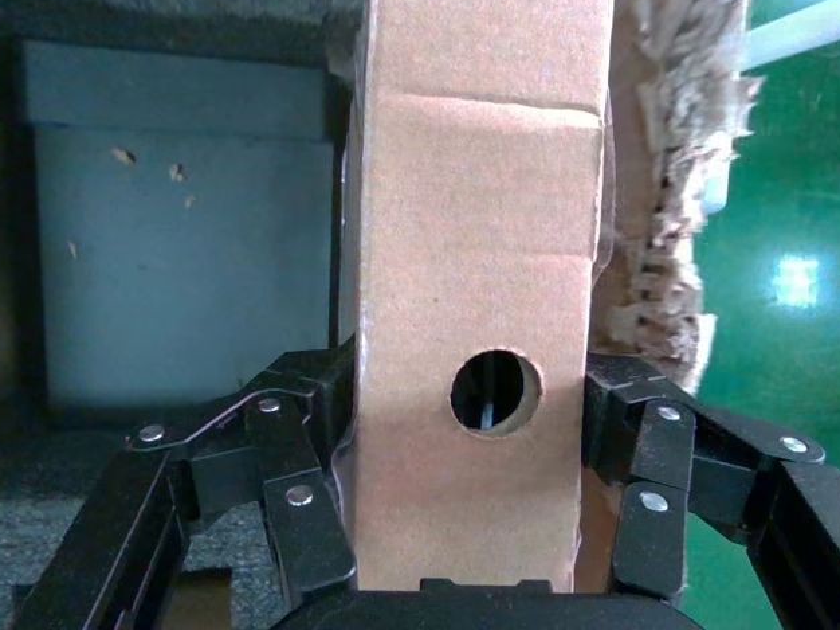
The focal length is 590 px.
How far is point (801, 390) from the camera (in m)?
0.433
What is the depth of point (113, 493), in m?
0.089
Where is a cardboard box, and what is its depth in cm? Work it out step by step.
Pixel: (475, 160)
Endpoints: (359, 280), (589, 292)
Size in the image = √((589 - 359)² + (292 - 280)²) = 230 px
Actual size ≈ 5.1 cm
Distance from the camera = focal length × actual size / size in the image = 590 × 5.1 / 230 = 13.1 cm
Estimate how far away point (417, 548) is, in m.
0.130
